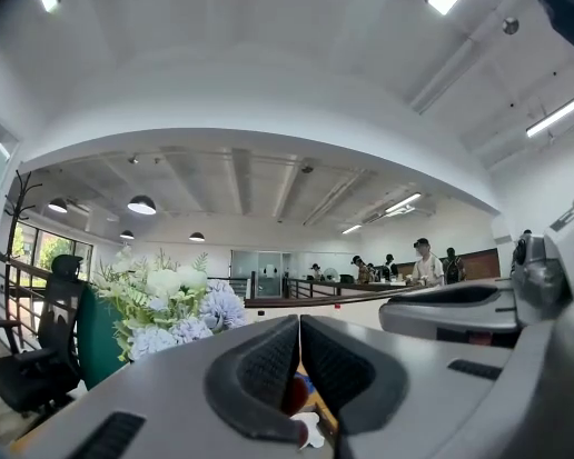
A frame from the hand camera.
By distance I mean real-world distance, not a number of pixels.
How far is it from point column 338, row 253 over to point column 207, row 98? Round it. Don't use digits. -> Five hundred thirteen centimetres
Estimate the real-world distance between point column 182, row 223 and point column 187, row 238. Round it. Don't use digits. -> Fifty-two centimetres
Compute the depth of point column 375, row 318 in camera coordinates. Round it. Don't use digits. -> Eighty-six centimetres
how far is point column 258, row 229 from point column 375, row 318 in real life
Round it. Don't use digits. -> Four hundred eighty-one centimetres
